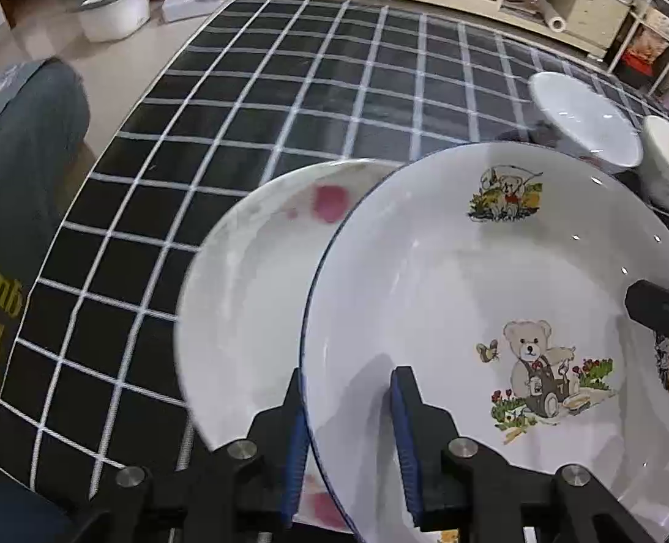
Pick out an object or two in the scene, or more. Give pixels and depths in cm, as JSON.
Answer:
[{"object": "white basin", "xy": [112, 8], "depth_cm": 95.1}, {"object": "white bear-print plate", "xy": [499, 309], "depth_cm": 14.5}]

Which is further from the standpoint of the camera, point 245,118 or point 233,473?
point 245,118

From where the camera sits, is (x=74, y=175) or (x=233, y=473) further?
(x=74, y=175)

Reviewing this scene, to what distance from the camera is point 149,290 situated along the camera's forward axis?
8.32 inches

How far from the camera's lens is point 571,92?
26.9cm

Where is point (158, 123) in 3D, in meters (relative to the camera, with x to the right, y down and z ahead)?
(-0.151, -0.127, 0.278)

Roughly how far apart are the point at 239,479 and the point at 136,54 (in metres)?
1.477

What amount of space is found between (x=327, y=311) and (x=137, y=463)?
5.92 inches

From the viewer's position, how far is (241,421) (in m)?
0.152

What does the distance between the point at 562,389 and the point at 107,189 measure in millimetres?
314

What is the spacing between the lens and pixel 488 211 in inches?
5.85

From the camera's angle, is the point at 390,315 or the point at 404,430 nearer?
the point at 404,430

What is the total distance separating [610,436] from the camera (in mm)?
121

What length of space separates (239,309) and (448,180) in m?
0.112

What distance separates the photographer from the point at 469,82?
327mm

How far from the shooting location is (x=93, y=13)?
37.32 inches

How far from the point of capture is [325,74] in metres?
0.313

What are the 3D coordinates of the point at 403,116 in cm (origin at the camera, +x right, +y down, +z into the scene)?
(5.6, -13.0, 29.2)
